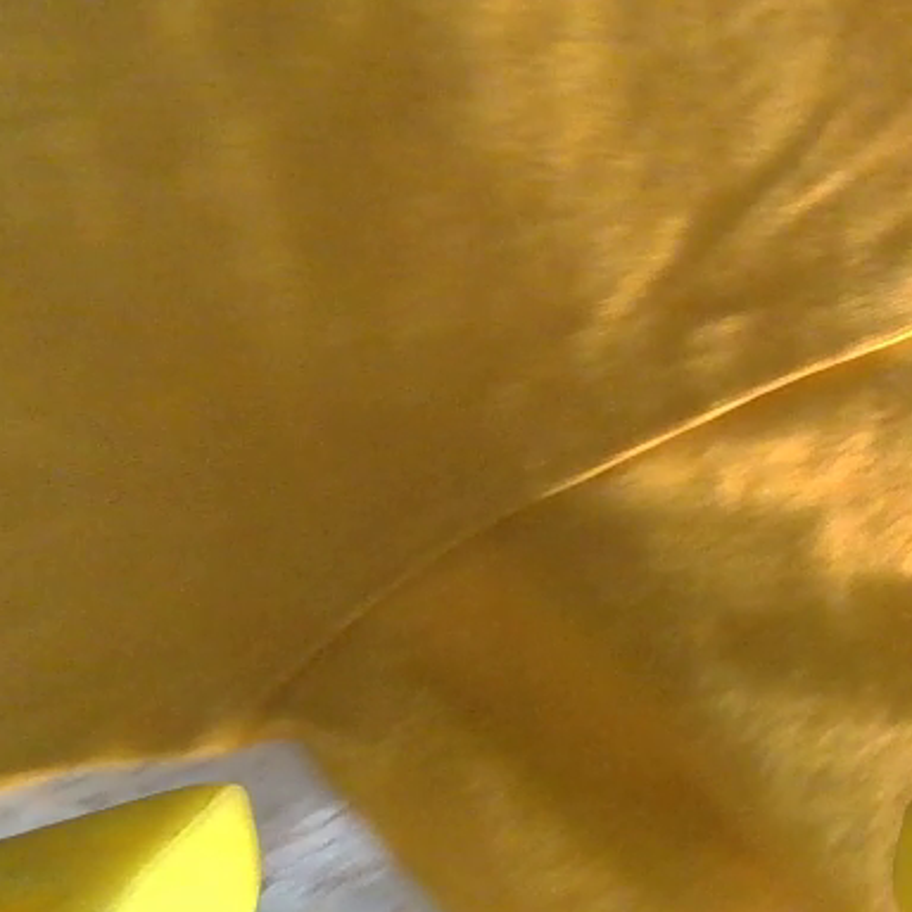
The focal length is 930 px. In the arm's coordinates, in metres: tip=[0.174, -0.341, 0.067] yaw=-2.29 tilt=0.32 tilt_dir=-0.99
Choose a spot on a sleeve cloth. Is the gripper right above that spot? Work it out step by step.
Sleeve cloth: pixel (704, 718)
Where the gripper would land: (553, 714)
Error right in the picture ≈ 0.019 m
Error up in the picture ≈ 0.002 m
Picture right, in the arm's axes = (cos(yaw), sin(yaw)) = (cos(-2.29), sin(-2.29)) = (-0.659, -0.752)
Picture up, in the arm's axes = (-sin(yaw), cos(yaw)) = (0.752, -0.659)
Move = error right × picture right + error up × picture up = 0.019 × (-0.659, -0.752) + 0.002 × (0.752, -0.659) = (-0.011, -0.016) m
Target = tip + move = (0.174, -0.341) + (-0.011, -0.016) = (0.163, -0.357) m
Length of the move = √((-0.011)² + (-0.016)²) = 0.019 m
Lined up (within 0.02 m)? 0.019 < 0.02, so yes
